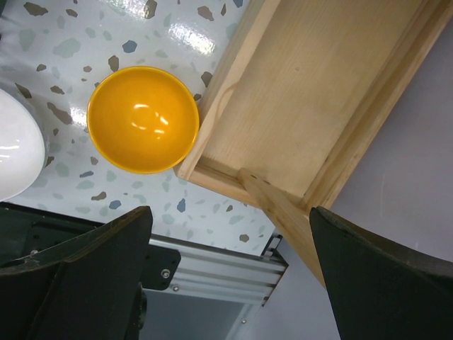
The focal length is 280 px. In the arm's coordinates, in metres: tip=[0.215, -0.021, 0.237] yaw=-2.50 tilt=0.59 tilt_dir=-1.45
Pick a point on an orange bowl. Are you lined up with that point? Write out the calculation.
Orange bowl: at (143, 119)
Where the gripper would land: (177, 132)
Offset right in the image ≈ -0.036 m
Offset up in the image ≈ 0.013 m
Image right, in the arm's axes = (cos(yaw), sin(yaw)) = (cos(-2.50), sin(-2.50)) = (-0.801, -0.598)
Image up, in the arm's axes = (-sin(yaw), cos(yaw)) = (0.598, -0.801)
Move = offset right × image right + offset up × image up = -0.036 × (-0.801, -0.598) + 0.013 × (0.598, -0.801) = (0.037, 0.011) m
Goal = tip + move = (0.215, -0.021) + (0.037, 0.011) = (0.252, -0.010) m
Distance to move = √(0.037² + 0.011²) = 0.039 m
Lined up (within 0.02 m)? 0.039 ≥ 0.02, so no
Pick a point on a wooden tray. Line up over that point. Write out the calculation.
Wooden tray: at (318, 93)
Where the gripper would land: (177, 132)
Offset right in the image ≈ 0.206 m
Offset up in the image ≈ 0.035 m
Image right, in the arm's axes = (cos(yaw), sin(yaw)) = (cos(-2.50), sin(-2.50)) = (-0.801, -0.598)
Image up, in the arm's axes = (-sin(yaw), cos(yaw)) = (0.598, -0.801)
Move = offset right × image right + offset up × image up = 0.206 × (-0.801, -0.598) + 0.035 × (0.598, -0.801) = (-0.144, -0.151) m
Goal = tip + move = (0.215, -0.021) + (-0.144, -0.151) = (0.071, -0.172) m
Distance to move = √((-0.144)² + (-0.151)²) = 0.209 m
Already lined up (within 0.02 m)? 0.209 ≥ 0.02, so no
